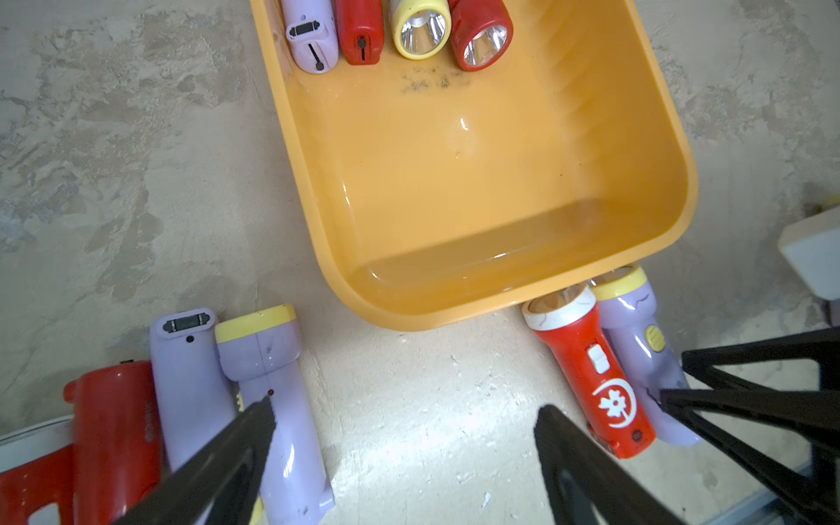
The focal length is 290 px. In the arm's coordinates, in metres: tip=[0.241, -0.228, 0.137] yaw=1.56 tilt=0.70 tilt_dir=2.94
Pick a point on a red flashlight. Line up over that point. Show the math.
Red flashlight: at (482, 26)
Where the gripper would land: (383, 368)
Gap right in the picture ≈ 0.068 m
Gap up in the picture ≈ 0.232 m
Picture right, in the arm's axes = (cos(yaw), sin(yaw)) = (cos(1.56), sin(1.56)) = (0.011, 1.000)
Picture up, in the arm's axes = (-sin(yaw), cos(yaw)) = (-1.000, 0.011)
Move = gap right × picture right + gap up × picture up = 0.068 × (0.011, 1.000) + 0.232 × (-1.000, 0.011) = (-0.231, 0.071) m
Target = tip + move = (0.241, -0.228) + (-0.231, 0.071) = (0.010, -0.157) m
Length of the move = √((-0.231)² + 0.071²) = 0.242 m
Already lined up (within 0.02 m)? 0.242 ≥ 0.02, so no
